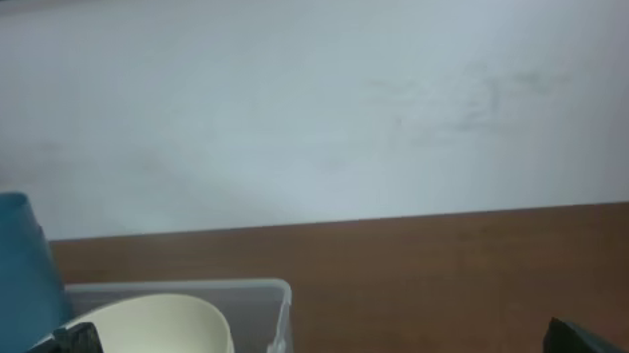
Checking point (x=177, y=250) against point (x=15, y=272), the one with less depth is point (x=15, y=272).
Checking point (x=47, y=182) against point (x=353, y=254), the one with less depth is point (x=353, y=254).
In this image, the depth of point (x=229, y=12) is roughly 59 centimetres.
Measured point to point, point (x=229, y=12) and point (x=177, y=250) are 36 centimetres apart.
